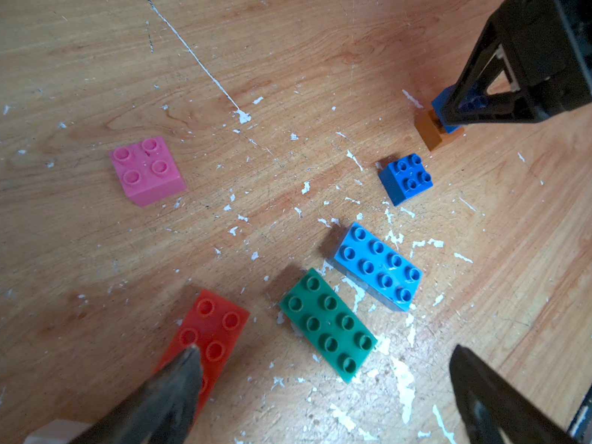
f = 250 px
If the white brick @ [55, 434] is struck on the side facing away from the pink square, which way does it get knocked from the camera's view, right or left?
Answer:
right
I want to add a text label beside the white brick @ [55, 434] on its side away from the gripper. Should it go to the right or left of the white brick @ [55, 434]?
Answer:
left
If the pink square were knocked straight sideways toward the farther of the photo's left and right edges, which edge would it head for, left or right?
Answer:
right
